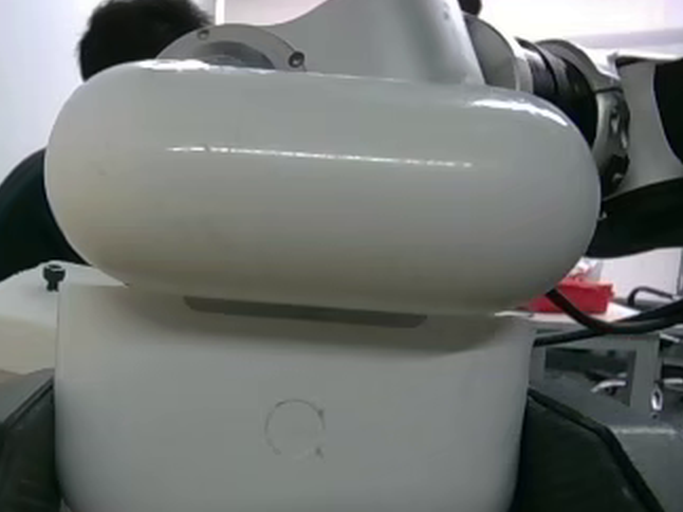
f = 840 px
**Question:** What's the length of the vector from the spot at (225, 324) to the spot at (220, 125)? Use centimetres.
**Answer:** 2.0 cm

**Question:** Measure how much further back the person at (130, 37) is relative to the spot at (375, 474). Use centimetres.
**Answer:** 115.5 cm

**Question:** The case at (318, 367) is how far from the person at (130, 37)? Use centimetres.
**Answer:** 124.2 cm

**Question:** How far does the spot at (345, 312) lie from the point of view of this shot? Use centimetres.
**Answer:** 8.5 cm

